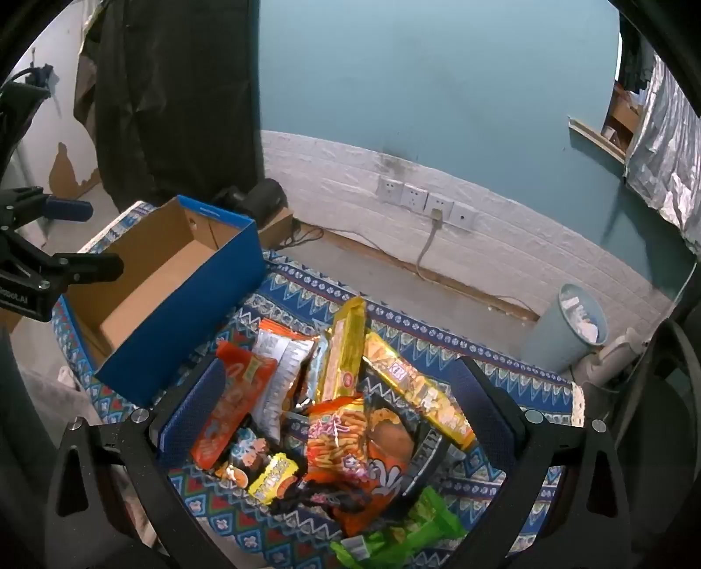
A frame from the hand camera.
How far from the camera would you say the spot at pixel (x=283, y=437) is? Relative to the camera, the spot at pixel (x=283, y=437) sits at a depth of 29.2 cm.
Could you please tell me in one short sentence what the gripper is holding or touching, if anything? The gripper's jaws are open and don't appear to be holding anything.
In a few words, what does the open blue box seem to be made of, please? Cardboard
Tell me if the spot at pixel (x=162, y=109) is farther away than the spot at pixel (x=302, y=449). Yes.
closer to camera: the spot at pixel (x=463, y=307) or the spot at pixel (x=195, y=399)? Looking at the spot at pixel (x=463, y=307) and the spot at pixel (x=195, y=399), the camera sits closer to the spot at pixel (x=195, y=399).
quick check: the orange packet @ (x=232, y=403) or the spot at pixel (x=309, y=236) closer to cam? In this photo, of the orange packet @ (x=232, y=403) and the spot at pixel (x=309, y=236), the one closer to the camera is the orange packet @ (x=232, y=403).
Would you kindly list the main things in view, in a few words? Snack packets, open box, patterned cloth, bin, wall sockets
